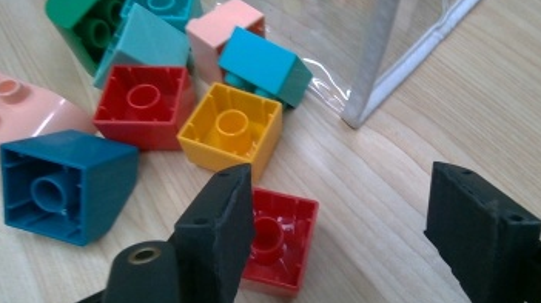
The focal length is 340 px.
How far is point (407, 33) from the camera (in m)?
0.20
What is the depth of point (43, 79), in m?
0.17
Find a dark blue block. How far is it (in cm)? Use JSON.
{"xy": [62, 182], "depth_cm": 11.7}
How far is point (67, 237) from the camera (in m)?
0.12
